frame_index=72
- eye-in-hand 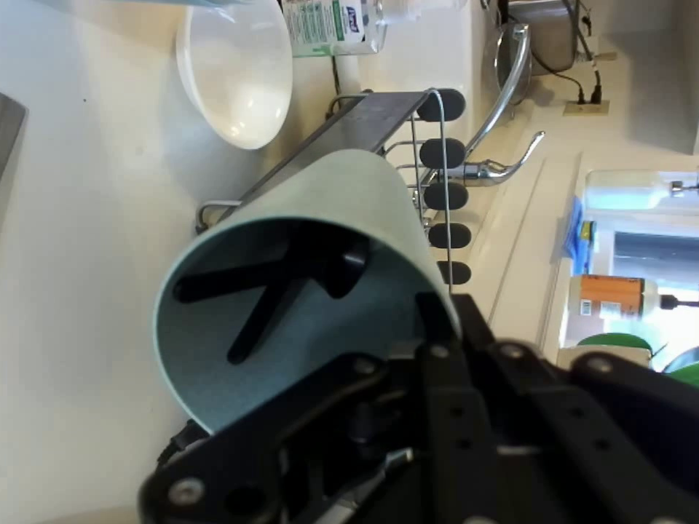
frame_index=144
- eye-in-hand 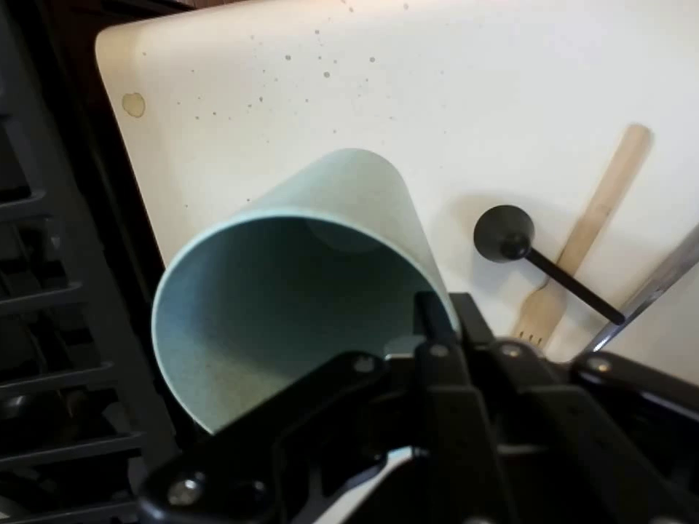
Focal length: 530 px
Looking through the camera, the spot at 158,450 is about 34.1 centimeters away.
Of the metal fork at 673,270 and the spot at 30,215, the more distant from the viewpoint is the metal fork at 673,270.
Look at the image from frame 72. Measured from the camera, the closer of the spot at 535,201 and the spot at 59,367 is the spot at 59,367.
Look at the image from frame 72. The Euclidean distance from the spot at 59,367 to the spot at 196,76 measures 22.5 centimeters.
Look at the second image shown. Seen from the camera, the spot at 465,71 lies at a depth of 28.9 centimeters.
